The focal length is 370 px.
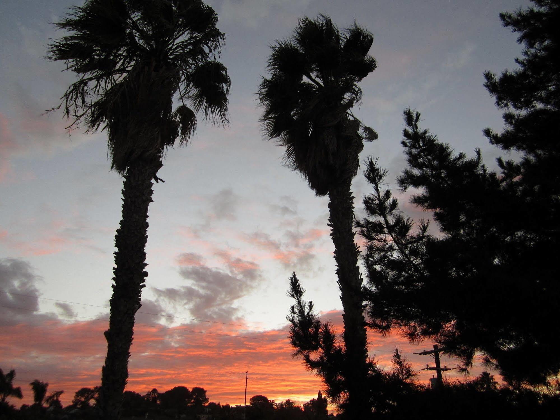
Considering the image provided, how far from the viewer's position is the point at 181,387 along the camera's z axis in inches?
2451

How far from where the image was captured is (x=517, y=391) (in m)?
4.53

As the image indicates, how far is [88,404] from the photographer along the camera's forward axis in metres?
45.8

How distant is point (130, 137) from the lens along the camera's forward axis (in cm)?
812

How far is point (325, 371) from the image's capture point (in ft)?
17.5

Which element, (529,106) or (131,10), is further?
(131,10)

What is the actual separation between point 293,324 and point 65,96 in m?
7.39

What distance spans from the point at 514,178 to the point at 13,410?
1255 inches

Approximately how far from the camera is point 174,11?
9688 millimetres

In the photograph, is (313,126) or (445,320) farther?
(313,126)

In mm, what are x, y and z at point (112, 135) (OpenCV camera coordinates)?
(-3819, -1695, 8523)

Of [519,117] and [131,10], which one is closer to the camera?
[519,117]

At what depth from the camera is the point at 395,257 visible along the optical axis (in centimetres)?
583

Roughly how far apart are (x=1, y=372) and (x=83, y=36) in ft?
88.4

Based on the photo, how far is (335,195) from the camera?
9.37 metres

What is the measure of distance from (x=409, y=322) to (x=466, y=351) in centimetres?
75

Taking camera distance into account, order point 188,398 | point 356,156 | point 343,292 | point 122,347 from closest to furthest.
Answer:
point 122,347 → point 343,292 → point 356,156 → point 188,398

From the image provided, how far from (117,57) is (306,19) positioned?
17.3 feet

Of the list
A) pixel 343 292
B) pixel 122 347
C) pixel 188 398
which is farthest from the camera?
pixel 188 398

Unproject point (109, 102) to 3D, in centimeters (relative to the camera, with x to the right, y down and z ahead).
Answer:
(-391, -248, 858)

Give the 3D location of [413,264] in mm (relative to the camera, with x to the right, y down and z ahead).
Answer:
(1940, 791, 5406)

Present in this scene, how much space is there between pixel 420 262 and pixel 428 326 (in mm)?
817

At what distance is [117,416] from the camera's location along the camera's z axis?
6.51 meters
